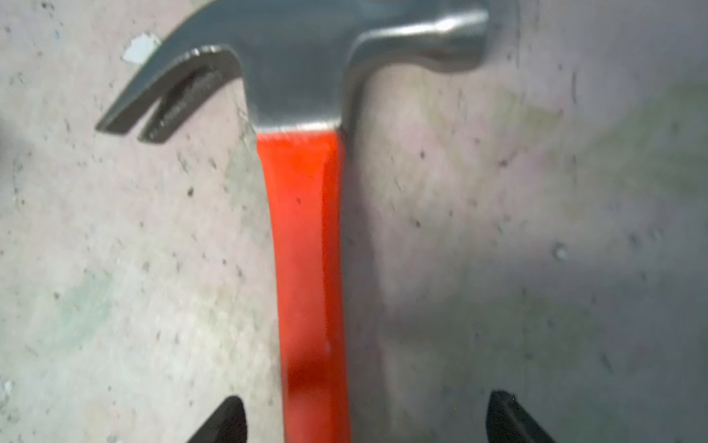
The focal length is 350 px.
(1) the depth at the point at <583, 47>? Use cm.
Solution: 10
(2) Where along the depth axis is the point at <563, 88>, counting from the camera? Use cm.
Solution: 10
(3) how far is the point at <583, 47> from the point at <129, 299> in real life
Use cm.
Solution: 16
(4) I want to know how far the point at <431, 406> is from the camera. Use cm.
Solution: 11
(5) How far does the camera sit from the point at <129, 299>? Use cm.
Solution: 12
(6) I want to know how far the point at <548, 368> is from the camera. Use cm.
Solution: 10
(7) I need to know if the point at <565, 360> is closer than 20 cm to the camera.
Solution: Yes.
(8) What's the distance to the point at <177, 308> from the camera position? Use cm.
Solution: 12
